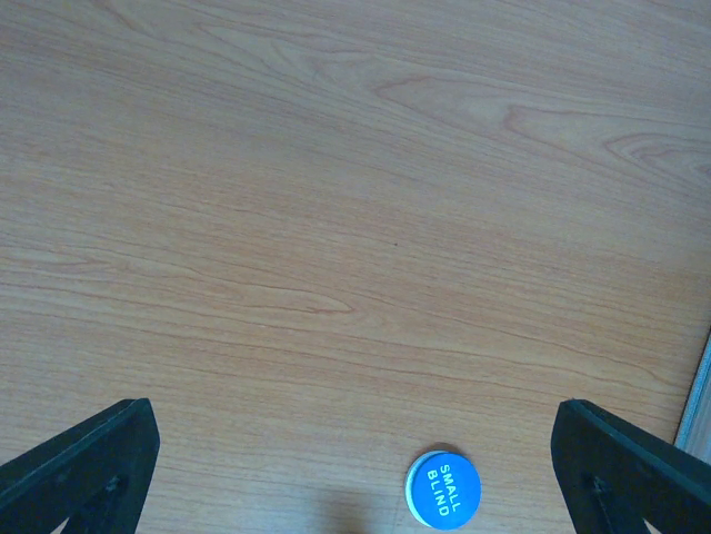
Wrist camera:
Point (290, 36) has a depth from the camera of 32 cm.
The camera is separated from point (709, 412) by 31 cm.
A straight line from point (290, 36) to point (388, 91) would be 8 cm long.
